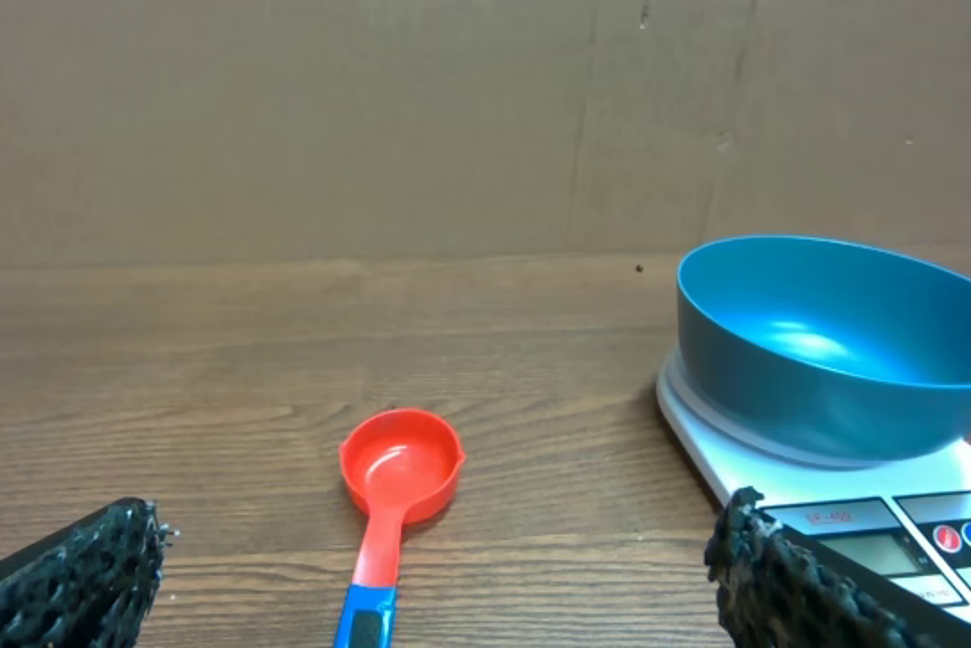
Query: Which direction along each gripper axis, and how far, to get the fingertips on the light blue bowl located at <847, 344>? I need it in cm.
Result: 26.0 cm to the right; 10.3 cm down; 25.9 cm forward
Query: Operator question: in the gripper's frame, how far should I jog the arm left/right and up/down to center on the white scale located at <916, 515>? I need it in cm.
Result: 23.3 cm to the right; 13.7 cm down
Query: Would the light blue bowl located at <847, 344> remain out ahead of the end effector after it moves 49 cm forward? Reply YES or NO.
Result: NO
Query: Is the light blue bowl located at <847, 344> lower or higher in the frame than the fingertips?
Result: higher
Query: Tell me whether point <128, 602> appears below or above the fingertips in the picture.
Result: below
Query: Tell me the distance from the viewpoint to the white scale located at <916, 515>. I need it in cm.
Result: 28.5 cm
